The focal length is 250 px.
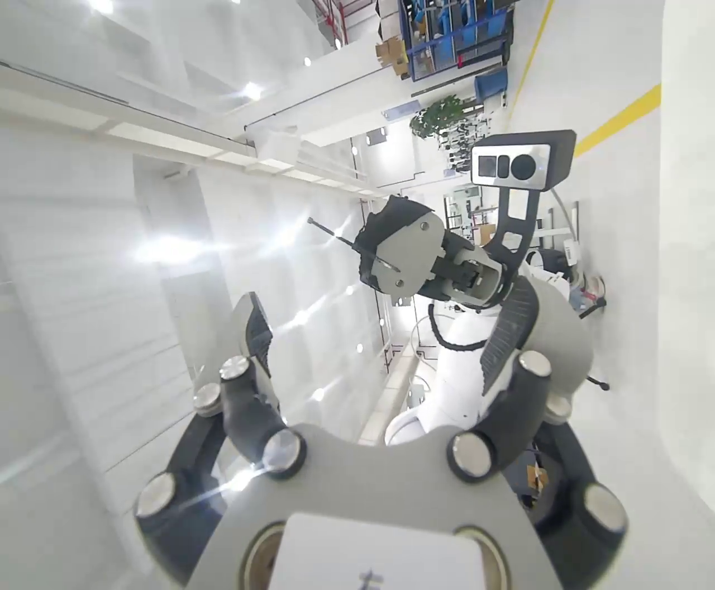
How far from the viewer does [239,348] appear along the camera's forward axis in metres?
0.09

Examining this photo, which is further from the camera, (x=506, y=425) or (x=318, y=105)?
(x=318, y=105)

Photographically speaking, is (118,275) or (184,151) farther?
(184,151)

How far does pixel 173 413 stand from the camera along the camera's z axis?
12.464 feet

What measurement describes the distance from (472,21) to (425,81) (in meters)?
1.14

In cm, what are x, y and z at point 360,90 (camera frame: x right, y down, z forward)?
(-38.4, -374.5, 499.8)

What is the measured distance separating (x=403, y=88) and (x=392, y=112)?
502mm

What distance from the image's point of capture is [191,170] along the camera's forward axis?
13.608 ft

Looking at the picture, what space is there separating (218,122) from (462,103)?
15.087ft

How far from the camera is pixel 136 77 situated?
10.476 ft

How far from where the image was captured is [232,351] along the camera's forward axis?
0.298 feet

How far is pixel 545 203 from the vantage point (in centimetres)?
305.2

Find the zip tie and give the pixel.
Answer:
(329, 232)

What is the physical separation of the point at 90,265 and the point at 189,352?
5.640 feet

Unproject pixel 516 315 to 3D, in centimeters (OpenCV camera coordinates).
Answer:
(4.7, 1.3, 8.5)

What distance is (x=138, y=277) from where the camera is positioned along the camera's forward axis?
11.639 feet

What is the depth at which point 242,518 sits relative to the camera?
4.9 centimetres

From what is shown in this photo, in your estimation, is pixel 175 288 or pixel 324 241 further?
pixel 324 241
